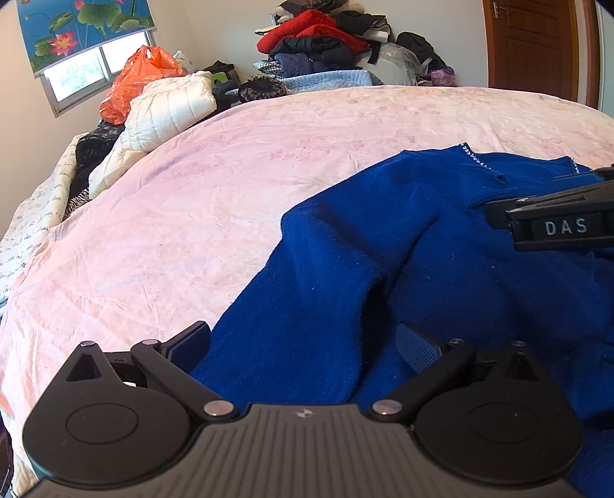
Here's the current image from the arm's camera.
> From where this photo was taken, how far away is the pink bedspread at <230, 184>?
38.3 cm from the camera.
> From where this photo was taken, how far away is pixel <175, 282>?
26.4 cm from the camera.
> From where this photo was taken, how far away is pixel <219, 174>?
41.8 cm from the camera.
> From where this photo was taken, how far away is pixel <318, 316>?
19.7 cm from the camera.
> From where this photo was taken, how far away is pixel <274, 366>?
18.0 cm from the camera.
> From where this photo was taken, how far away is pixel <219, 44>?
214.3 cm from the camera.
